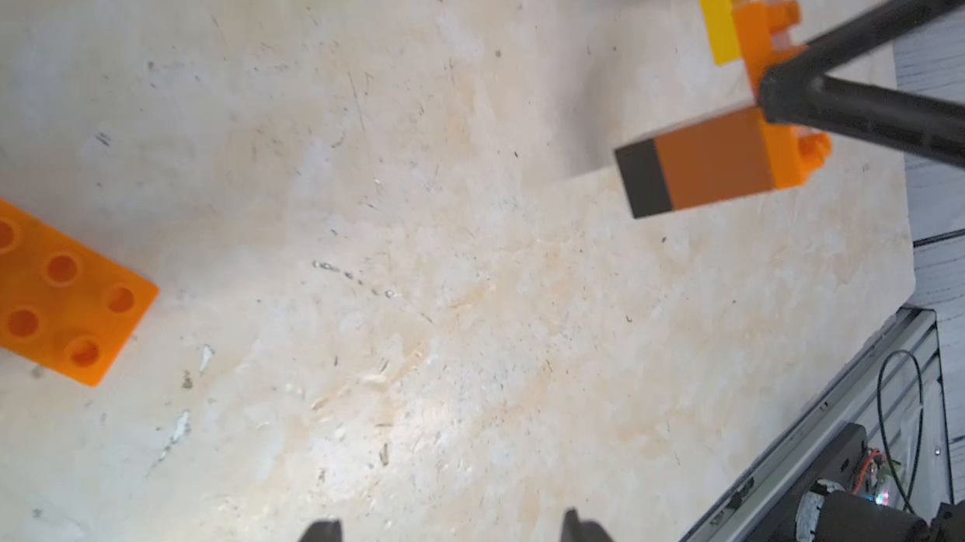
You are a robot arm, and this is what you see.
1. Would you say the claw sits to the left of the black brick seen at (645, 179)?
Yep.
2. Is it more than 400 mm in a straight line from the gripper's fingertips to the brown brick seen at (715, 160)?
Nope.
